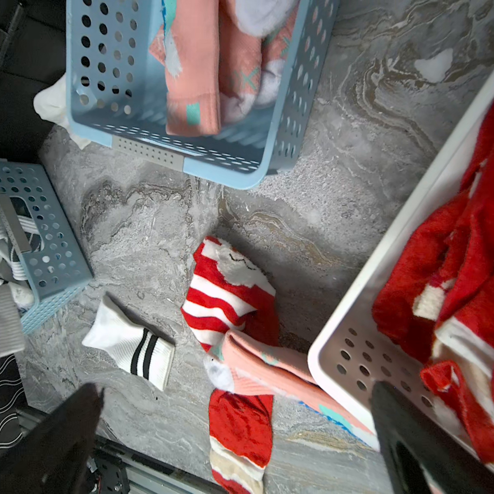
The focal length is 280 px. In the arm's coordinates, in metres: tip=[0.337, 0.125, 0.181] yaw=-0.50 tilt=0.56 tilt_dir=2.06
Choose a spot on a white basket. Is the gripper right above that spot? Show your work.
White basket: at (354, 357)
Going straight down, the gripper lands at: (331, 273)
Gap right in the picture: about 0.027 m
Gap up in the picture: about -0.043 m
Picture right, in the arm's axes = (cos(yaw), sin(yaw)) = (cos(-0.50), sin(-0.50)) = (0.878, -0.479)
Picture up, in the arm's axes = (-sin(yaw), cos(yaw)) = (0.479, 0.878)
Move = gap right * picture right + gap up * picture up = 0.027 * (0.878, -0.479) + (-0.043) * (0.479, 0.878) = (0.003, -0.051) m
New position = tip + move = (0.337, 0.125) + (0.003, -0.051) = (0.340, 0.074) m
Length of the move = sqrt(0.003^2 + (-0.051)^2) = 0.051 m
Lined up (within 0.02 m)? 0.051 >= 0.02, so no
